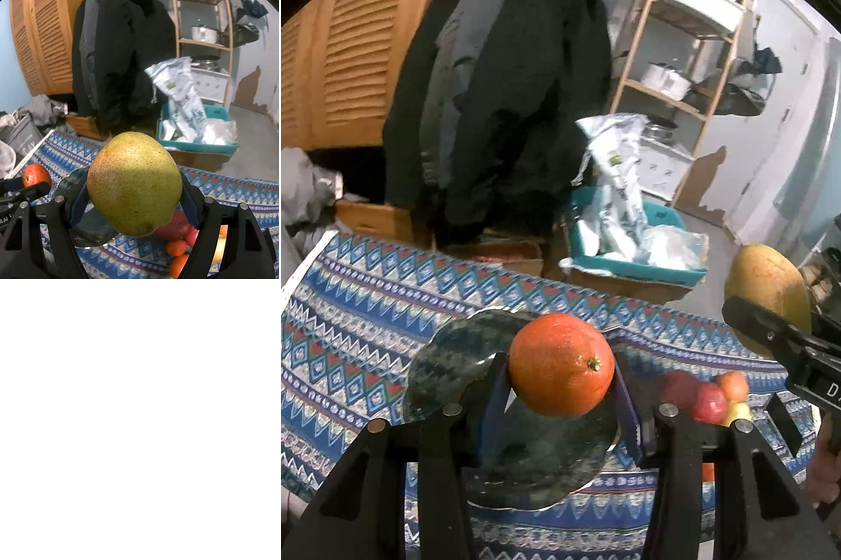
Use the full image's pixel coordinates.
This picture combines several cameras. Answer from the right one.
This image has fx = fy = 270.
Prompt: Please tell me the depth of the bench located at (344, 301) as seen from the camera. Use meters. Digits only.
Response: 0.305

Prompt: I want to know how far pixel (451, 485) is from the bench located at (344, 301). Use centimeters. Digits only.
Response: 40.2

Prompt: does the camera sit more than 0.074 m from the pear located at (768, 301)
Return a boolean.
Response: true

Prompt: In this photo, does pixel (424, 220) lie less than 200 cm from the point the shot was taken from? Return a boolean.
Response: true

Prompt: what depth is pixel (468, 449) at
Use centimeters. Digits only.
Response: 6.0

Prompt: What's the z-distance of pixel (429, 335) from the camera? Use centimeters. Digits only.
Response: 32.8

